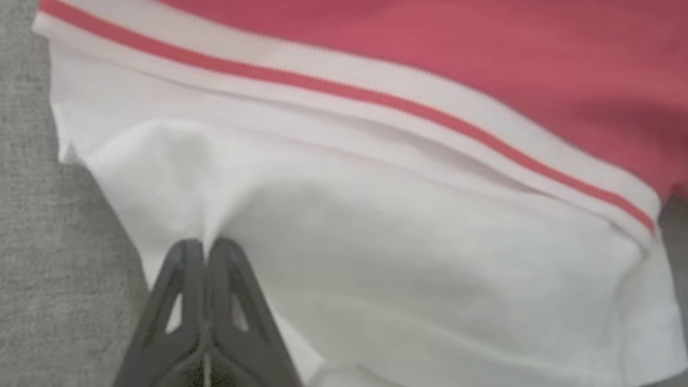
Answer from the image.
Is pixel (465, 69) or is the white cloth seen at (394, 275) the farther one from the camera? pixel (465, 69)
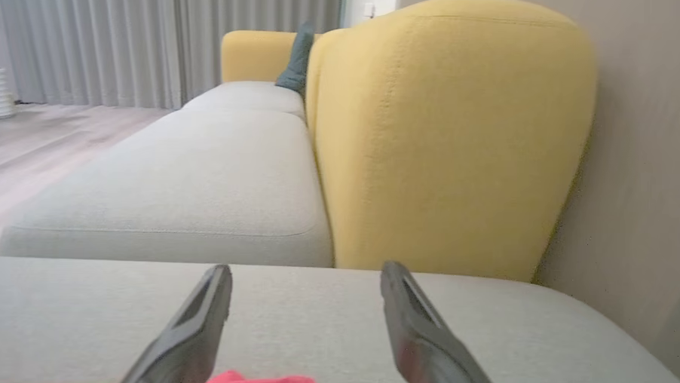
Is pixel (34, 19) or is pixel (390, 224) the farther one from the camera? pixel (34, 19)
